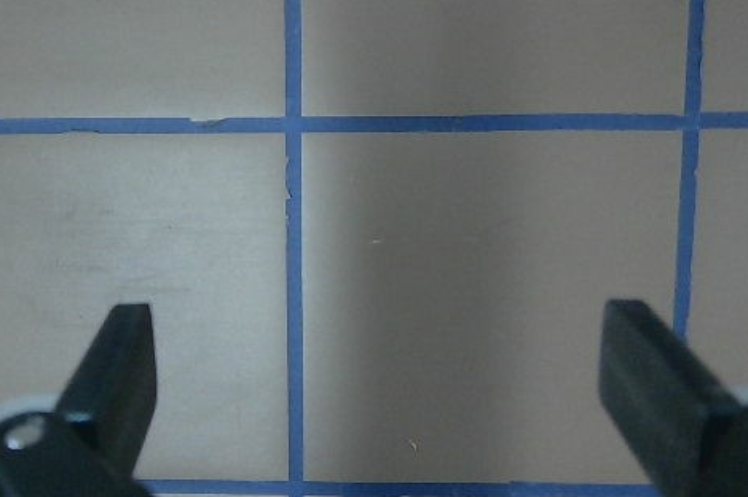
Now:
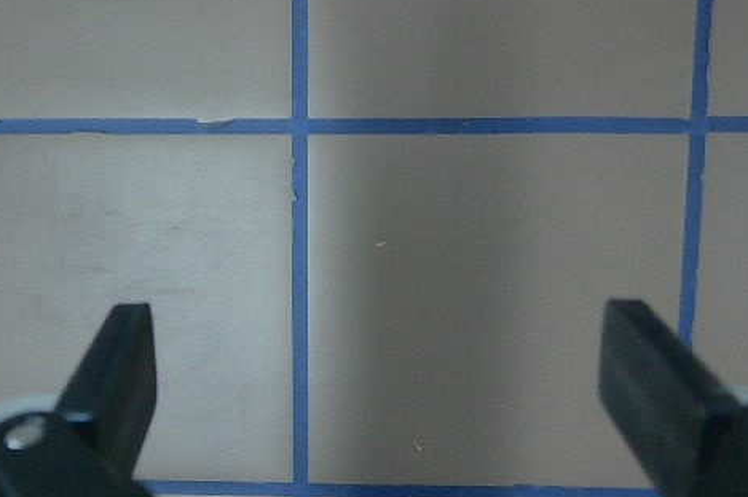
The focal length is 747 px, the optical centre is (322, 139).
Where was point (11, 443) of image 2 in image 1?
on the gripper
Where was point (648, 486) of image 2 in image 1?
[646, 482]
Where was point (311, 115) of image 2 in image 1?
[305, 113]
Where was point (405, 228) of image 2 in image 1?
[400, 226]
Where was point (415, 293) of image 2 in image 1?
[410, 291]
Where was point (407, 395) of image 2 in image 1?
[403, 393]
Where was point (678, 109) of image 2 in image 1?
[672, 105]
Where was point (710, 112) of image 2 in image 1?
[704, 108]
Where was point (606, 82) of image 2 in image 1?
[600, 78]
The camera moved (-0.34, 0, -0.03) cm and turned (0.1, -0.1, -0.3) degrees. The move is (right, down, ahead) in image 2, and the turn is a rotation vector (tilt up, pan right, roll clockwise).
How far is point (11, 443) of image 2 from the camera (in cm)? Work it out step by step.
Same point in image 1: it moves with the camera, so can't triangulate
Depth ≈ 9.6 cm
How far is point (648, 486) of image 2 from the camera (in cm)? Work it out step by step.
Same point in image 1: (646, 482)
Lens distortion: small
With the camera's turn undone = (646, 482) rotated by (-0.1, 0.1, 0.3) degrees = (646, 486)
Shift in x = 646 - 648 = -2 px, too small to triangulate
Depth ≈ 47.8 cm
